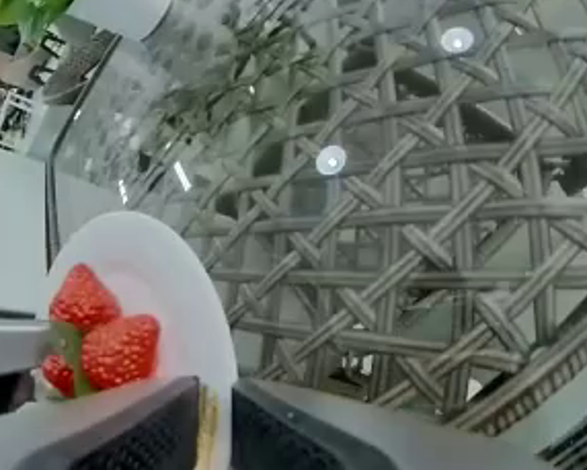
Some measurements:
camera range to the spot at pixel (23,347) ... 11.8 centimetres
relative depth the spot at pixel (105,132) wrt the spot at pixel (136,245) ... 19.8 centimetres
the spot at pixel (370,337) compared to the spot at pixel (274,214), nearer ... the spot at pixel (370,337)
the spot at pixel (132,263) distance from lens ... 13.3 centimetres
range to the spot at pixel (282,107) ... 19.1 centimetres
true distance the spot at pixel (105,132) to the spot at pixel (136,245) ... 28.8 centimetres
